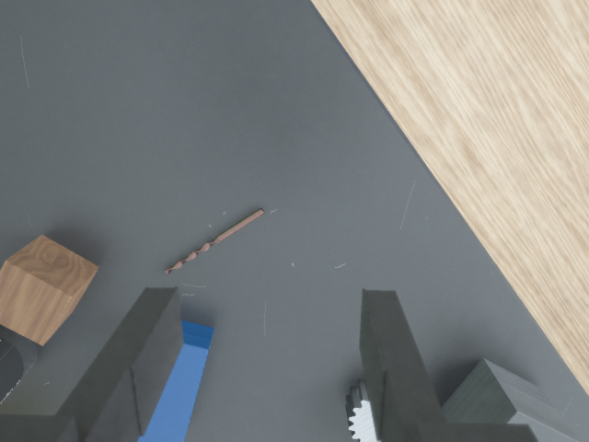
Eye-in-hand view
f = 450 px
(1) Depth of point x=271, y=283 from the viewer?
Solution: Around 25.3 centimetres.
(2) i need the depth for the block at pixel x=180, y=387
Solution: Around 25.0 centimetres.
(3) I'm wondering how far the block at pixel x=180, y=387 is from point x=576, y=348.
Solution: Around 117.3 centimetres.
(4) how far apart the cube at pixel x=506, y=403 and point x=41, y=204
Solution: Around 26.5 centimetres.
